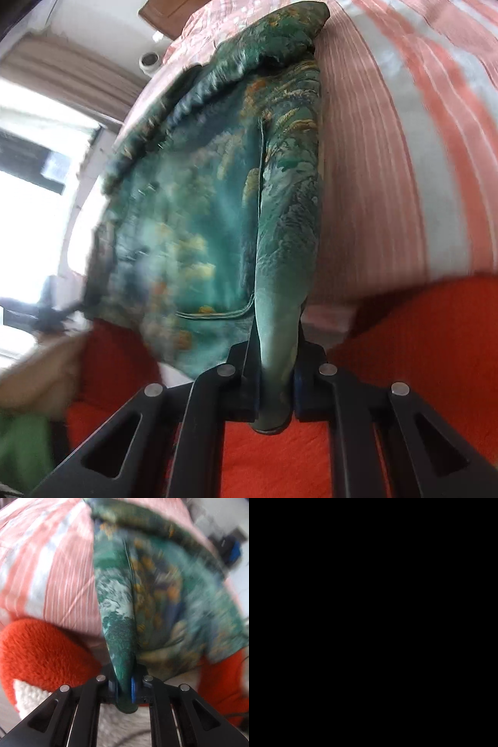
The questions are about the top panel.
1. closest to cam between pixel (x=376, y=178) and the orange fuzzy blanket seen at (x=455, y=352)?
the orange fuzzy blanket seen at (x=455, y=352)
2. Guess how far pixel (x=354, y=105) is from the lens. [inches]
~5.9 in
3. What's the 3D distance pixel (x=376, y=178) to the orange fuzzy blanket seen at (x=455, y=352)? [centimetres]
~11.0 cm
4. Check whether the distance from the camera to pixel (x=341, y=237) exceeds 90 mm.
yes
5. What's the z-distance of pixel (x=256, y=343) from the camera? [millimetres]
~86 mm
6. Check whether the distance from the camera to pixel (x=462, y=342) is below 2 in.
no
